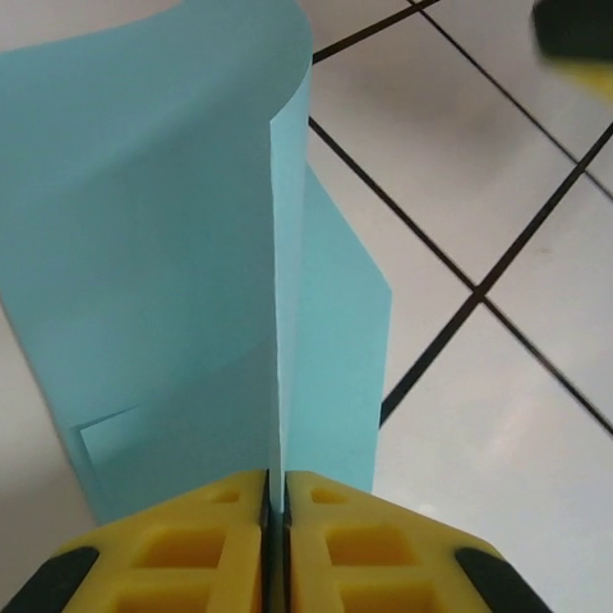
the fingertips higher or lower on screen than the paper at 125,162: lower
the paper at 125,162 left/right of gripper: left
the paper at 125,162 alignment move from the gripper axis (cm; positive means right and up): (-4.1, 4.7)
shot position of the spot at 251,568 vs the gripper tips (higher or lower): lower
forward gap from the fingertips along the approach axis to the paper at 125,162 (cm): 7.3
